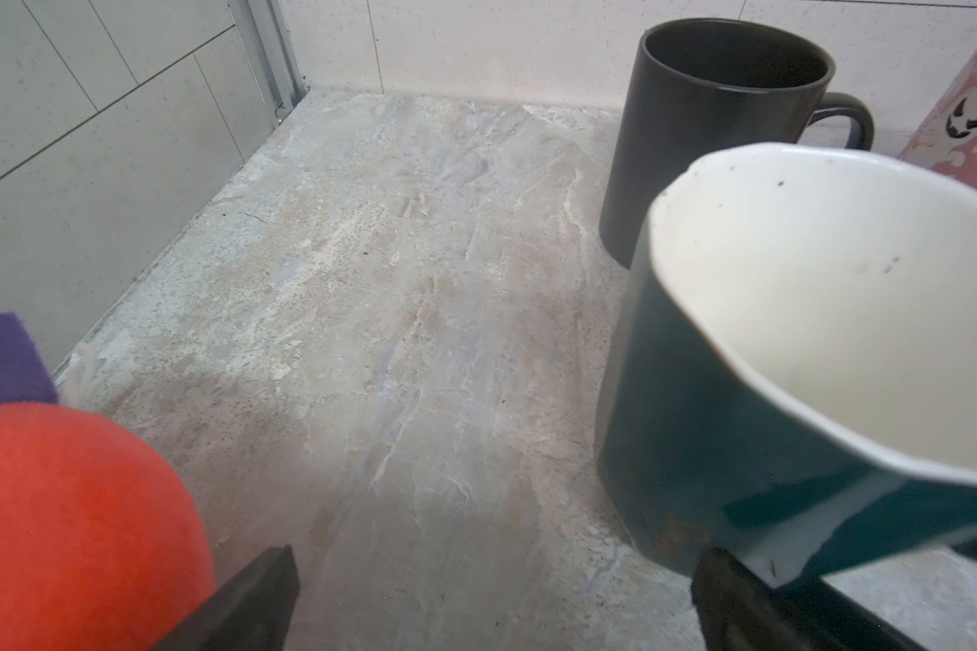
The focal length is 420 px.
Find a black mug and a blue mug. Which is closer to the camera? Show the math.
Black mug: pixel (694, 86), depth ≈ 16.9 cm
Blue mug: pixel (871, 331), depth ≈ 11.2 cm
Compare the depths: 11.2 < 16.9
Closer to the camera: blue mug
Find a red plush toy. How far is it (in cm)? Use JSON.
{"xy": [61, 555], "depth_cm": 8.1}
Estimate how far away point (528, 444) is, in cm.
17.1
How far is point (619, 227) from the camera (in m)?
0.230
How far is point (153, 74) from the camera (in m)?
0.280
